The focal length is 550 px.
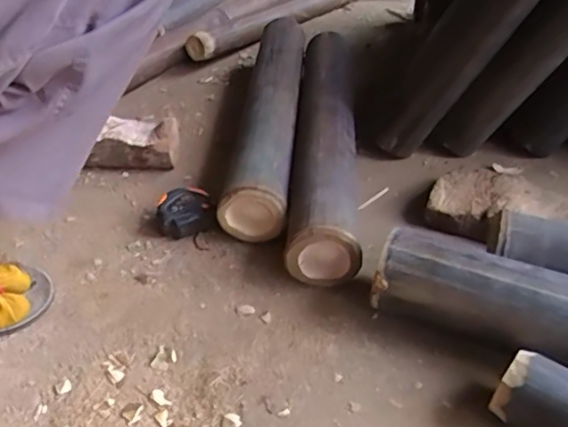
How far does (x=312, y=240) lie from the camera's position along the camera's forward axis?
0.532 metres

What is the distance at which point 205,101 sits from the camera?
0.891 m

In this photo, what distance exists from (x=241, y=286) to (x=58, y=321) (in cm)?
18.5

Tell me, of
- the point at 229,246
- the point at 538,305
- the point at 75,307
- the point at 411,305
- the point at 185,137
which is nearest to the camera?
the point at 538,305

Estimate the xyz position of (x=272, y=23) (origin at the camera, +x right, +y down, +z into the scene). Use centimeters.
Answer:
(-2.0, -32.7, 94.9)

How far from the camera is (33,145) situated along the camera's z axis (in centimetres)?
49.1

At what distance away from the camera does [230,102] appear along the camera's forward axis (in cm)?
89.2

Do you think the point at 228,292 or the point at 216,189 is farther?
the point at 216,189

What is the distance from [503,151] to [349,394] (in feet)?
1.473

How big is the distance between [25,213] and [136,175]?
231 millimetres

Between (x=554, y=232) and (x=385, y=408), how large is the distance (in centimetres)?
22.3

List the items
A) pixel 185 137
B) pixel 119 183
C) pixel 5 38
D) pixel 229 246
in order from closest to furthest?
pixel 5 38, pixel 229 246, pixel 119 183, pixel 185 137

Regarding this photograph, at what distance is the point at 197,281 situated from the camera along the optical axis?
0.585m

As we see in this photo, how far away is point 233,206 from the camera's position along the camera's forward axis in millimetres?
597

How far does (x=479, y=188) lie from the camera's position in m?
0.639

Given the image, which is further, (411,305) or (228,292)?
(228,292)

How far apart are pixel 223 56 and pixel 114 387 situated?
0.695m

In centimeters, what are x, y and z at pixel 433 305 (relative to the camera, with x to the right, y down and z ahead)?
(12.9, 8.0, 47.6)

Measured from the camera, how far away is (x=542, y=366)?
416 millimetres

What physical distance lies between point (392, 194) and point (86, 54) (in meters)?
0.424

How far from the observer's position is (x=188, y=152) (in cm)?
79.3

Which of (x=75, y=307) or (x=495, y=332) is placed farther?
(x=75, y=307)

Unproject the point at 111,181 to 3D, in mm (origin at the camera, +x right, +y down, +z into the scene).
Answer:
(-229, -42, 726)
